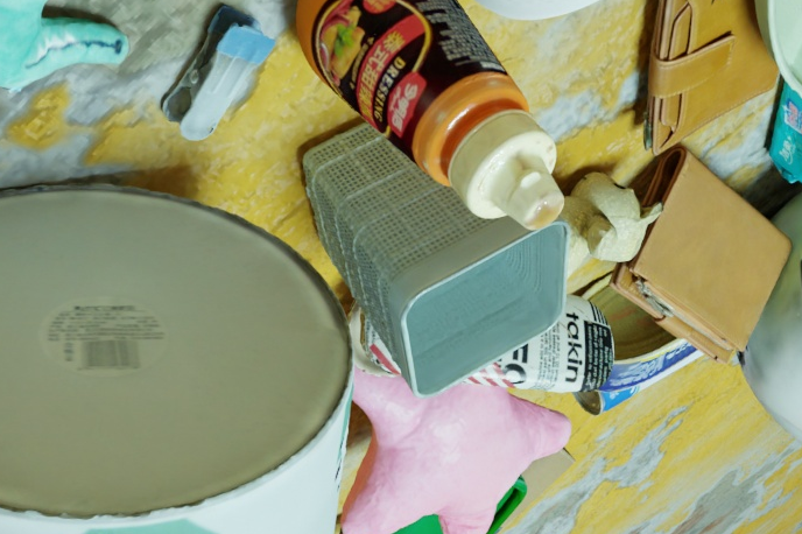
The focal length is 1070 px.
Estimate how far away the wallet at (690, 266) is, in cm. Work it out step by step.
Edges: (733, 190), (663, 329)
Physical span ~ 10.6 cm
Apparent span = sqrt((733 - 663)**2 + (329 - 190)**2) = 156 px
Distance from the camera = focal length * physical span / apparent span = 1070 * 10.6 / 156 = 72.7 cm
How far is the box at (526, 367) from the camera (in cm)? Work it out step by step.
Edges: (354, 354), (612, 342)
Physical span ~ 15.7 cm
Apparent span = sqrt((612 - 354)**2 + (354 - 342)**2) = 258 px
Distance from the camera = focal length * physical span / apparent span = 1070 * 15.7 / 258 = 65.1 cm
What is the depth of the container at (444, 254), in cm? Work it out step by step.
Edges: (362, 124), (497, 359)
Physical span ~ 13.3 cm
Apparent span = sqrt((497 - 362)**2 + (359 - 124)**2) = 271 px
Distance from the camera = focal length * physical span / apparent span = 1070 * 13.3 / 271 = 52.5 cm
